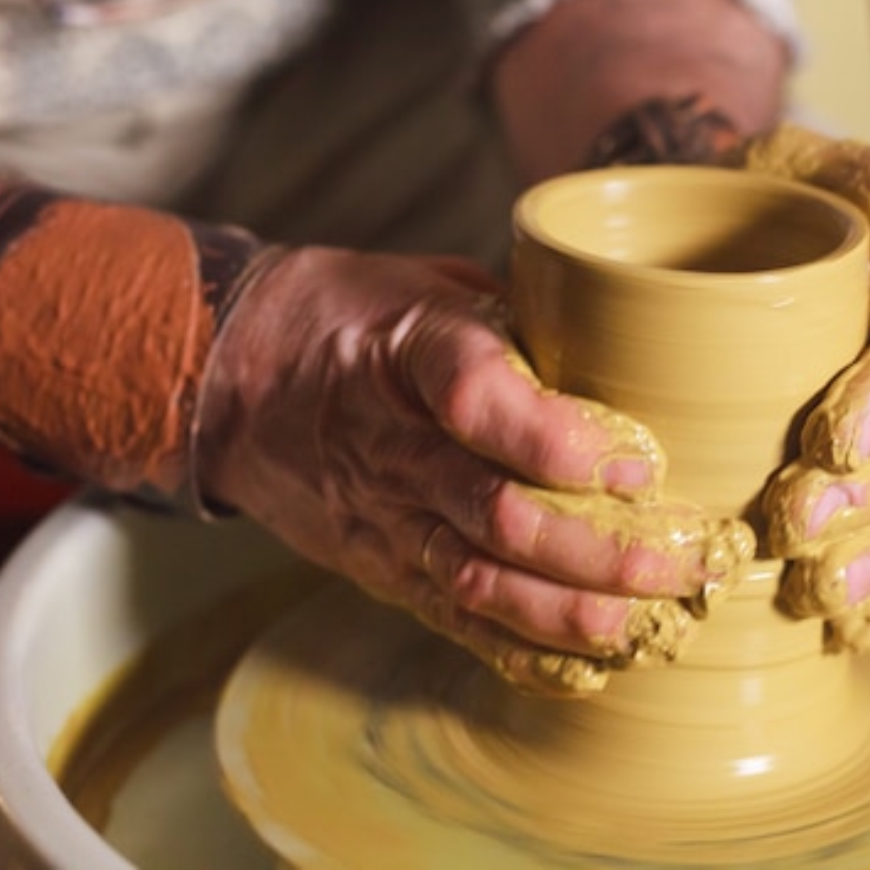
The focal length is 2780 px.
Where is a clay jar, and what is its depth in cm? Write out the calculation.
Location: (721, 419)
Endpoints: (686, 168), (711, 797)
Apparent size = sqrt((711 - 686)**2 + (797 - 168)**2) = 629 px
Real size ~ 14.4 cm
Distance from the camera = focal length * real size / apparent size = 2780 * 14.4 / 629 = 63.6 cm
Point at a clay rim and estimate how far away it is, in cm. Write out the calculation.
Location: (684, 180)
Endpoints: (514, 210), (868, 227)
Apparent size = sqrt((868 - 514)**2 + (227 - 210)**2) = 354 px
Real size ~ 8.3 cm
Distance from the camera = focal length * real size / apparent size = 2780 * 8.3 / 354 = 65.2 cm
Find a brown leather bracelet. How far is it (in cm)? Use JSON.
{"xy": [89, 337], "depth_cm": 68.5}
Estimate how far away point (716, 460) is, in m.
0.617
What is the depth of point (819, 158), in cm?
67.5
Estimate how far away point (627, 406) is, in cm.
61.9
